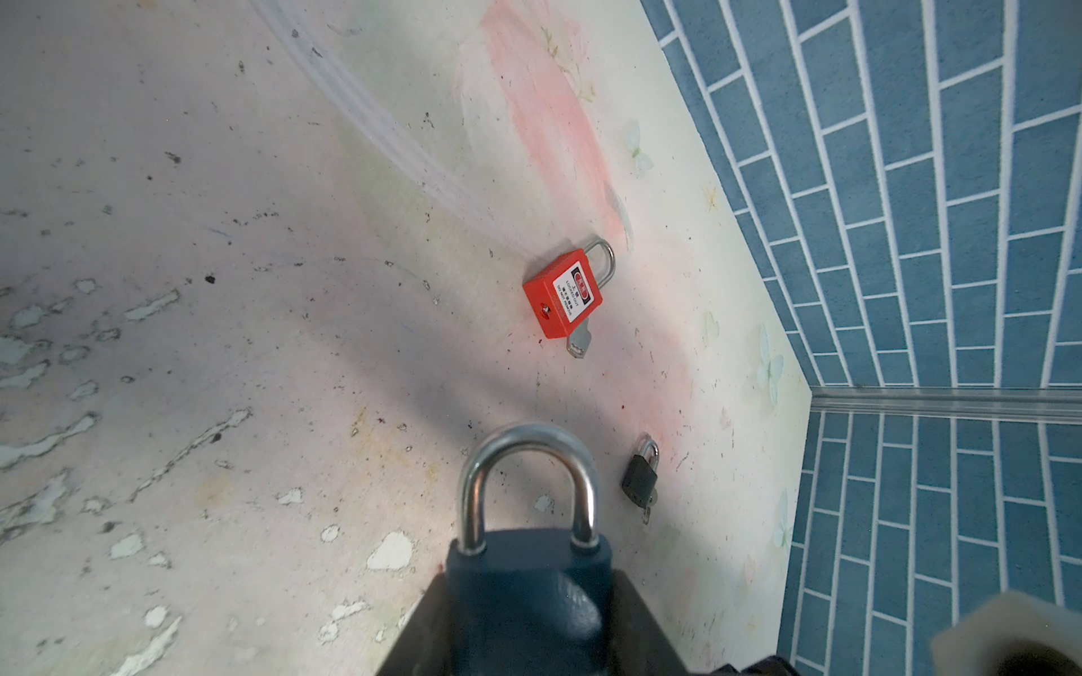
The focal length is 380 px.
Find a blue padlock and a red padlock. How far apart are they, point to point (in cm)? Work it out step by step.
Blue padlock: at (527, 581), depth ≈ 8.1 cm
Red padlock: at (565, 289), depth ≈ 24.2 cm
Offset across the image ≈ 9.2 cm
Depth offset = 24.2 - 8.1 = 16.1 cm
Straight-line distance = sqrt(offset across the image^2 + depth offset^2) = sqrt(9.2^2 + 16.1^2) = 18.5 cm
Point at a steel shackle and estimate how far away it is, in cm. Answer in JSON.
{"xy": [584, 529], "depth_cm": 8.6}
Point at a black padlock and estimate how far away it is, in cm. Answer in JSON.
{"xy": [640, 477], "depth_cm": 31.0}
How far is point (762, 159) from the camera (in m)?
0.44
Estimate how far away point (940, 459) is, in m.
0.58
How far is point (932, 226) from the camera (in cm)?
42.0
